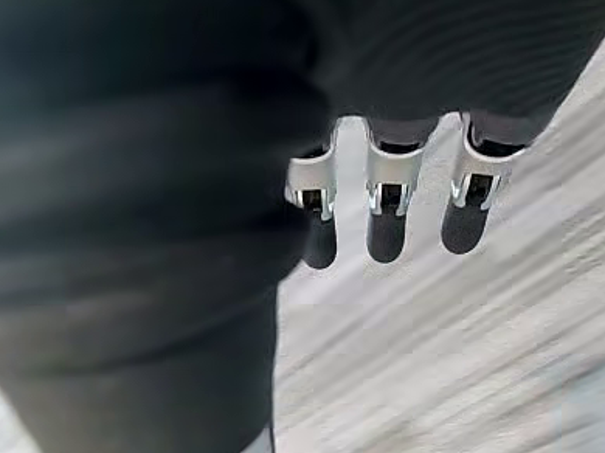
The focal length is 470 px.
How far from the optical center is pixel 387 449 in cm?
58.3

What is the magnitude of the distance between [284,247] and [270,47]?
0.019 metres

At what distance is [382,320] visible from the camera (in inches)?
24.09

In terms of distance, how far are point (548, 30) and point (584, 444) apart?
54.8 centimetres

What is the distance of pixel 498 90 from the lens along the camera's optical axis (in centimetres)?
7.4

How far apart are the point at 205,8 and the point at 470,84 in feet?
0.144

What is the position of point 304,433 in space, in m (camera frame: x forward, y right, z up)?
(0.654, 0.003, -0.303)

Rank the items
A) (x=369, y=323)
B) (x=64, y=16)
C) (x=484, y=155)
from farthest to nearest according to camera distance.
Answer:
(x=369, y=323) → (x=484, y=155) → (x=64, y=16)

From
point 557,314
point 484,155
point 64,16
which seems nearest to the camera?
point 64,16

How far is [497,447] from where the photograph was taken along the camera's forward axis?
50.7 cm

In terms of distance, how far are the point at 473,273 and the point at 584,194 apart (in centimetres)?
14.7

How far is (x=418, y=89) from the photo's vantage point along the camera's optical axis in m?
0.070

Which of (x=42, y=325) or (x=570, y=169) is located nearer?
(x=42, y=325)

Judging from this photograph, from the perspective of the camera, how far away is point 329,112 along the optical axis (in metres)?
0.056

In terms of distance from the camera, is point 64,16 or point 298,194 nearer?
point 64,16

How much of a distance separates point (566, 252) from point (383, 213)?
0.424 metres

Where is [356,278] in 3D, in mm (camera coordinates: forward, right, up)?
(643, 75, -73)

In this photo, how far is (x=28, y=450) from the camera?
101.9 cm

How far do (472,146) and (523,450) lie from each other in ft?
1.674

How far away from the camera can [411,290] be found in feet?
1.951

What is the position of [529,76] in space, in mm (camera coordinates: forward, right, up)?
(72, 34, 22)

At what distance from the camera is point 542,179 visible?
0.526 m
